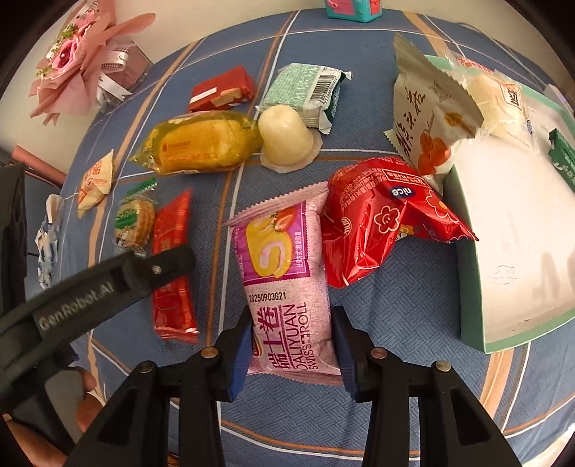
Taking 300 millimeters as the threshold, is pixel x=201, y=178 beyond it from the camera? Nope
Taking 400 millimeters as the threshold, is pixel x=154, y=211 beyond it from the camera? Nope
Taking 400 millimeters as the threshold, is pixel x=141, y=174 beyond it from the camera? Nope
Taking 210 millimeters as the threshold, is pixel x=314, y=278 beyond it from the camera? Nope
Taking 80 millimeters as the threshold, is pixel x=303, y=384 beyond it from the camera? Yep
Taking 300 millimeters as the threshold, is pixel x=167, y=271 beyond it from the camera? Nope
